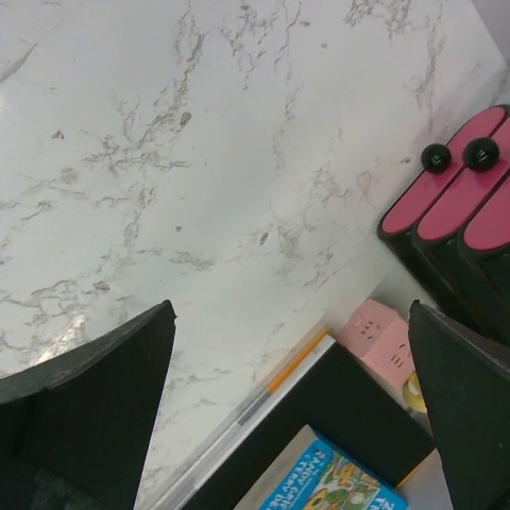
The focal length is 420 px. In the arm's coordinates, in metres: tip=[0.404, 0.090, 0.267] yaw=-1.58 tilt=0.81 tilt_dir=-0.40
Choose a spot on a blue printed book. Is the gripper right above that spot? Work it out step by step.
Blue printed book: pixel (329, 479)
Spot straight below the gripper: (190, 246)
Error right in the picture ≈ 0.127 m
Error up in the picture ≈ -0.245 m
Picture right, in the arm's axes = (cos(yaw), sin(yaw)) = (cos(-1.58), sin(-1.58)) = (-0.009, -1.000)
Picture up, in the arm's axes = (-sin(yaw), cos(yaw)) = (1.000, -0.009)
Move = error right * picture right + error up * picture up = 0.127 * (-0.009, -1.000) + (-0.245) * (1.000, -0.009) = (-0.246, -0.125) m
Target = tip + move = (0.404, 0.090) + (-0.246, -0.125) = (0.158, -0.035) m
Distance to move = sqrt((-0.246)^2 + (-0.125)^2) = 0.276 m
Lined up (within 0.02 m)? 0.276 >= 0.02, so no
